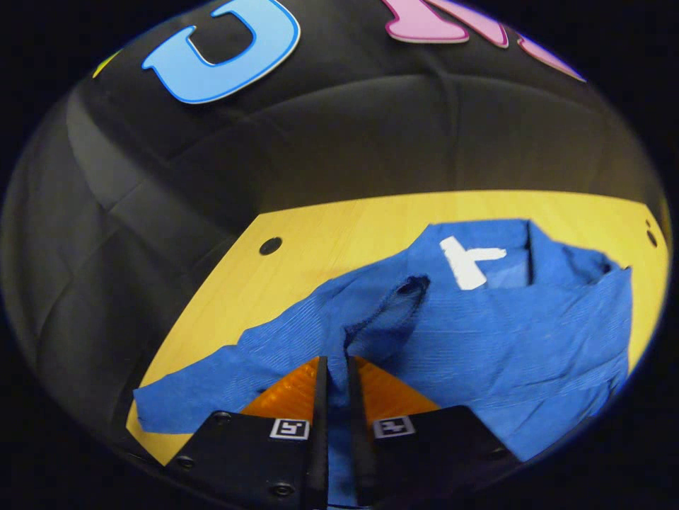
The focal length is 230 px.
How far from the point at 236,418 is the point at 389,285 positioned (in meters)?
0.223

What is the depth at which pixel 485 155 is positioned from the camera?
0.285 m

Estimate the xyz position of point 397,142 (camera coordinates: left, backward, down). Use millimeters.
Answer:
(-96, -320, -209)

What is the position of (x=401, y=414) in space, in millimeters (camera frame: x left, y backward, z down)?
(-26, -68, 74)

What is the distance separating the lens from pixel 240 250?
0.479 metres

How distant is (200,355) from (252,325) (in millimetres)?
113

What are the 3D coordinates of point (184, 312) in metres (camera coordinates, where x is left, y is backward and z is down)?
(0.322, -0.377, 0.135)

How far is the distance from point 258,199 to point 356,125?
1.050ft

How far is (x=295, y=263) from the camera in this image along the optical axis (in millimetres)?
376

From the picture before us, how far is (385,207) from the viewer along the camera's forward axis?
0.410 meters

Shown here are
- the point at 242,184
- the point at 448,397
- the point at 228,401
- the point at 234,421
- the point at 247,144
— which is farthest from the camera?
the point at 242,184

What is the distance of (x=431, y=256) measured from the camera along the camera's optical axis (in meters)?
0.271

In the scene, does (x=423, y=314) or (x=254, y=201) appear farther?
(x=254, y=201)

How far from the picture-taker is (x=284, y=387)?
0.312 feet

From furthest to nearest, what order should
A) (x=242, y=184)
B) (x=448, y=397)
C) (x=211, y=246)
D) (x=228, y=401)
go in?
(x=211, y=246), (x=242, y=184), (x=228, y=401), (x=448, y=397)

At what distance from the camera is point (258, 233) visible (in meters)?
0.505

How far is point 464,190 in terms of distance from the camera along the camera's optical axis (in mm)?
368

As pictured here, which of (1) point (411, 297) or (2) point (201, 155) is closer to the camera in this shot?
(1) point (411, 297)

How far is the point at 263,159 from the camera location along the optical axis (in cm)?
40.1

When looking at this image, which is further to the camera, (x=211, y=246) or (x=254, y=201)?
(x=211, y=246)

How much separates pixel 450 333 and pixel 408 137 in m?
0.321

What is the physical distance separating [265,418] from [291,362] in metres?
0.160

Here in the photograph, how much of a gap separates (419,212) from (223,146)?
410mm
